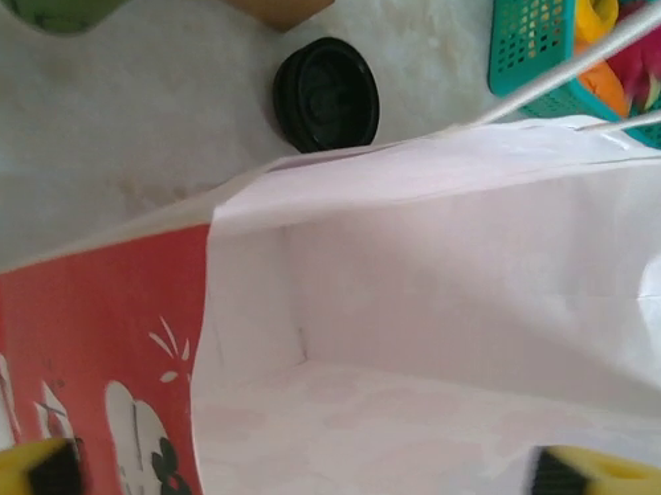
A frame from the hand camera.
**Work out how far point column 208, row 170 is from the camera's viewpoint.**
Approximately 362 mm.

**Tell me how far into the scene point column 41, row 483 sits, measured from the camera.**
80 mm, roughly.

**depth of point column 469, row 97**
Its depth is about 570 mm.

**ok so point column 135, row 89 and point column 644, row 336, which one is further away from the camera in this shot**
It would be point column 135, row 89.

**Of point column 396, row 44 and point column 175, row 136, which one is farther from the camera?**
Point column 396, row 44.

**Distance between point column 135, row 89 and point column 208, row 170 please**
Close to 69 mm.

